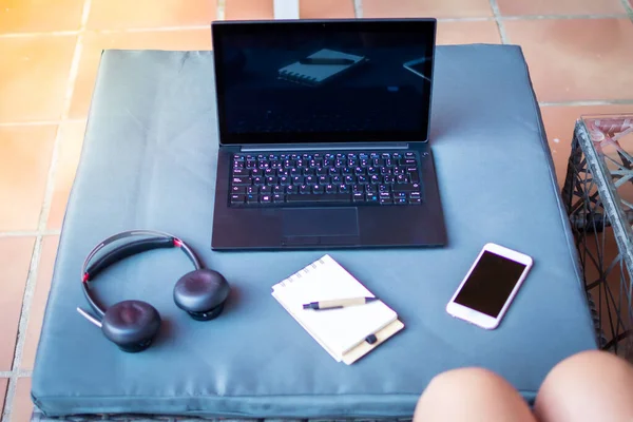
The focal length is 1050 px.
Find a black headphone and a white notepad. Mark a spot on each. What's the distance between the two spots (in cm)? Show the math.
Black headphone: pixel (141, 313), depth: about 126.1 cm
White notepad: pixel (336, 321), depth: about 130.4 cm
Offset in the image plane: about 23.5 cm
Depth offset = 130.4 - 126.1 = 4.3 cm
Distance = sqrt(offset in the image plane^2 + depth offset^2) = sqrt(23.5^2 + 4.3^2) = 23.9 cm
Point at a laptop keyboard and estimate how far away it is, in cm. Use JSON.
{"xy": [326, 178], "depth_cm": 146.2}
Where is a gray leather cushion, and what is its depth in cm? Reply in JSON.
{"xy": [255, 328], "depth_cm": 130.6}
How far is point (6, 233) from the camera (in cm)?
188.4
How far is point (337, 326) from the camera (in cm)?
129.7
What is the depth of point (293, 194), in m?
1.446
